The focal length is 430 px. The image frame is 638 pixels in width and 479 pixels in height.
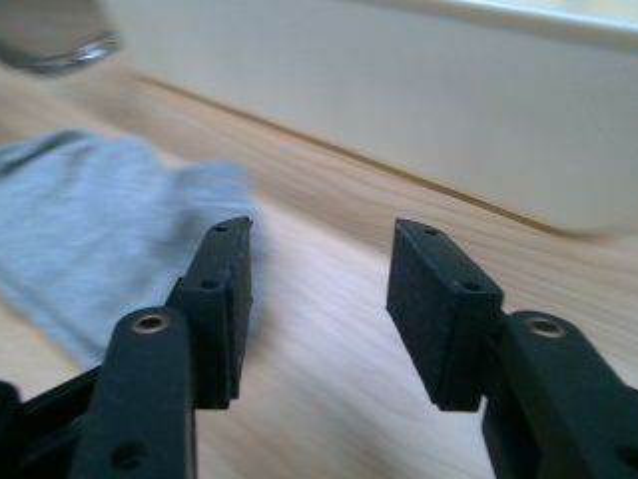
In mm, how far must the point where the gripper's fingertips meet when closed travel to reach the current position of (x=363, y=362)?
44

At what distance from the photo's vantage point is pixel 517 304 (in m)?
0.151

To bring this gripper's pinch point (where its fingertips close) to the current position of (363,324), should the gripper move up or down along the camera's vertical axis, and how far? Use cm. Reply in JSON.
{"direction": "down", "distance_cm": 2.2}

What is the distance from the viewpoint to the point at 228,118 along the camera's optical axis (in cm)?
23.0

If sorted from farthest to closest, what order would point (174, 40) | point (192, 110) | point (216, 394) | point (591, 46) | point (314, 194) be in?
point (192, 110) > point (174, 40) > point (314, 194) > point (591, 46) > point (216, 394)

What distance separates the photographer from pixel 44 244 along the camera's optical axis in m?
0.168

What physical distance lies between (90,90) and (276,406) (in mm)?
232

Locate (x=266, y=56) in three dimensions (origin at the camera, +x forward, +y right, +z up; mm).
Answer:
(185, -23, 78)

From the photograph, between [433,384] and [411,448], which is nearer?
[433,384]

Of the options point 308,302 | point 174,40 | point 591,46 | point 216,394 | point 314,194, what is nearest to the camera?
point 216,394

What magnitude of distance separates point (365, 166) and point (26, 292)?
14.9 cm

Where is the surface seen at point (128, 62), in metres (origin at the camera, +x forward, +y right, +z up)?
(0.279, -0.127, 0.118)

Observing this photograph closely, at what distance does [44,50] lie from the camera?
29.7cm

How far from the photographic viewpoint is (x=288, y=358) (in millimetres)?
141

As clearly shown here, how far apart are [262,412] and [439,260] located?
0.079 meters

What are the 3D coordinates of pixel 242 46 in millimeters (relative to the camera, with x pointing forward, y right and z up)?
(189, -34, 85)

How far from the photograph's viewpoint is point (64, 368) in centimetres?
14.2

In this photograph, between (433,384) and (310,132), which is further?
(310,132)

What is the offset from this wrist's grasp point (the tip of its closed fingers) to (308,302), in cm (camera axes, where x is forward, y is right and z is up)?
(4.2, -0.4, -1.6)

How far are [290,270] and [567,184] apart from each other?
0.099 meters

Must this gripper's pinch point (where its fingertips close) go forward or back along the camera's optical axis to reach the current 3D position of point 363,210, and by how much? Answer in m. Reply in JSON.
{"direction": "forward", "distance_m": 0.069}

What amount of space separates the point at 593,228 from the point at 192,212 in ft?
0.482

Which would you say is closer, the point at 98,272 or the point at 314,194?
the point at 98,272

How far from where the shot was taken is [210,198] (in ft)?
0.577

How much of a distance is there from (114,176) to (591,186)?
18.4cm

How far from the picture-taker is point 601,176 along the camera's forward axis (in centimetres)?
14.2

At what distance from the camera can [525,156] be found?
0.495 ft
